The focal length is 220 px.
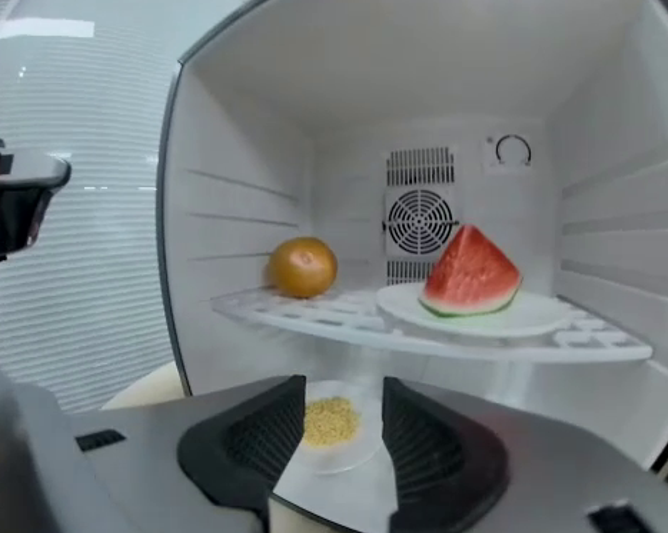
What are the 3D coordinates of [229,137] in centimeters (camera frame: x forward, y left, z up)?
(20.4, 11.2, 13.8)

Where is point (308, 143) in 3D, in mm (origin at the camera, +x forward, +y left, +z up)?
(313, 41, 191)

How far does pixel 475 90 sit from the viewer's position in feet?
0.556

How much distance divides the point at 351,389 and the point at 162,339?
0.672 metres

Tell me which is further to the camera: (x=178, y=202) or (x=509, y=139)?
(x=509, y=139)

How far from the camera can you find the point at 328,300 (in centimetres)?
21.3

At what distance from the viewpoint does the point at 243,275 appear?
0.238 meters

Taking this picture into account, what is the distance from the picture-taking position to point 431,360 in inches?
10.85

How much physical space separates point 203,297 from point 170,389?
0.358 meters

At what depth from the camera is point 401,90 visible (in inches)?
7.67

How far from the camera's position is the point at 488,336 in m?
0.106

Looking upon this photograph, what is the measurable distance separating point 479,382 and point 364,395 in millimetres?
172

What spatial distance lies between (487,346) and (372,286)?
20.7 centimetres

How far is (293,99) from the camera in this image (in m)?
0.216

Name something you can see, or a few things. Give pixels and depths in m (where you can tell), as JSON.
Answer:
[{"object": "shelf", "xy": [306, 315], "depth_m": 0.171}, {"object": "orange", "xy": [303, 266], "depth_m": 0.203}, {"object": "watermelon plate", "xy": [519, 315]}]

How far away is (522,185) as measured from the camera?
8.00 inches

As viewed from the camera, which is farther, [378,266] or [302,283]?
[378,266]

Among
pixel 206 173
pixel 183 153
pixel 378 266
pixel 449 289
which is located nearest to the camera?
pixel 449 289
